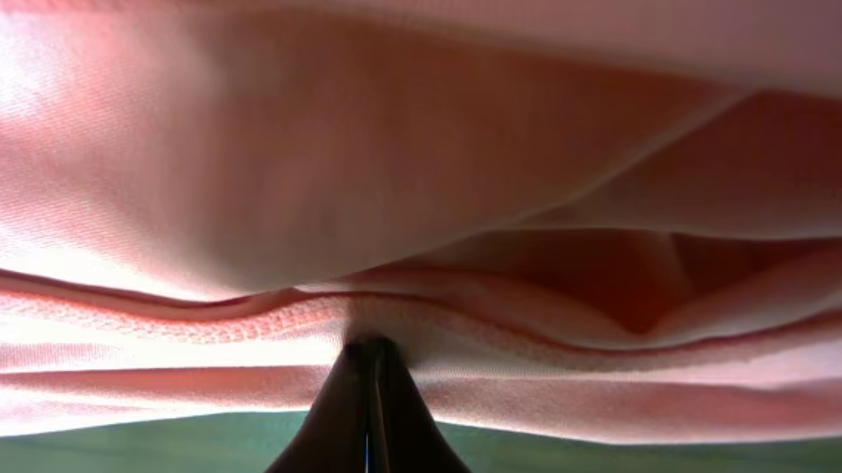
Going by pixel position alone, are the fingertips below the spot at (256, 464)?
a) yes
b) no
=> b) no
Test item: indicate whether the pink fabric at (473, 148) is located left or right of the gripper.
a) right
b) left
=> a) right
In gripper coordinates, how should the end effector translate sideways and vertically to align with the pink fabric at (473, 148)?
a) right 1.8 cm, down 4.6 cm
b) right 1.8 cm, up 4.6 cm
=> b) right 1.8 cm, up 4.6 cm
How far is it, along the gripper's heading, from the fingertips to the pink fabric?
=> 0.8 cm.
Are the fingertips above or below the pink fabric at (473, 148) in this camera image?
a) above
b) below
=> b) below
